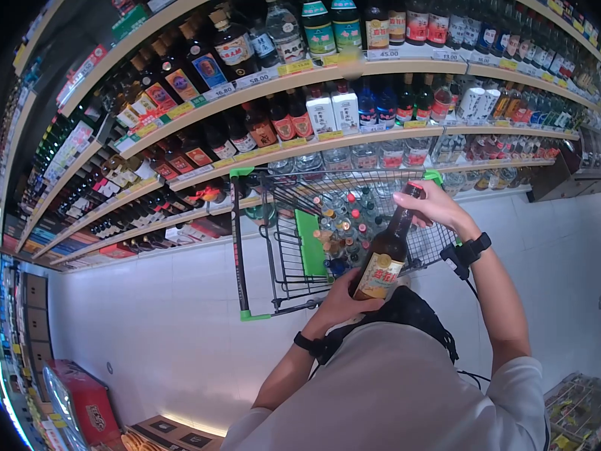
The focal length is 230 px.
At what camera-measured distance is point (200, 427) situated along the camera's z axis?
4.568 ft

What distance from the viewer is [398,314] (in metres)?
0.522

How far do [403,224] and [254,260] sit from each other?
4.206ft

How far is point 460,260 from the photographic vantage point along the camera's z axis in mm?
345

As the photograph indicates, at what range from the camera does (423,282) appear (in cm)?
132.7

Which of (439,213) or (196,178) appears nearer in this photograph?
(439,213)

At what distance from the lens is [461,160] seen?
1.005 m

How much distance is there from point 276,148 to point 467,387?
34.54 inches

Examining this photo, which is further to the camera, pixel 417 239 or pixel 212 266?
pixel 212 266

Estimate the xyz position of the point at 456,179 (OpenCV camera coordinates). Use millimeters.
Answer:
(969, -303, 1201)

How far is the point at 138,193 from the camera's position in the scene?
3.354 feet

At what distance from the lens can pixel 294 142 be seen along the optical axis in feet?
2.687

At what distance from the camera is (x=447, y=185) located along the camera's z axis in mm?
1222

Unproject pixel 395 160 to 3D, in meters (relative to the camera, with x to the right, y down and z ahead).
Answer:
(0.459, -0.320, 1.038)

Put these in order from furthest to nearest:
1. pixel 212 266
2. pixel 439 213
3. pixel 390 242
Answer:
pixel 212 266 > pixel 390 242 > pixel 439 213

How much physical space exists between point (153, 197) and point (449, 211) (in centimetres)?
135.5

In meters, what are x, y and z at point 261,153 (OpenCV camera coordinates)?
(-0.156, -0.286, 0.880)

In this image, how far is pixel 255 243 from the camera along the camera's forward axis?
61.58 inches

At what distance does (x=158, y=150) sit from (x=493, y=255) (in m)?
1.129

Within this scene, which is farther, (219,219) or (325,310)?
(219,219)

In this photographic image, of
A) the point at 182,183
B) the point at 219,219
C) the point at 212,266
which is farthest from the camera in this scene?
the point at 212,266

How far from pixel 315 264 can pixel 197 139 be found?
66.9cm

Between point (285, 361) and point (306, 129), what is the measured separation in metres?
0.720
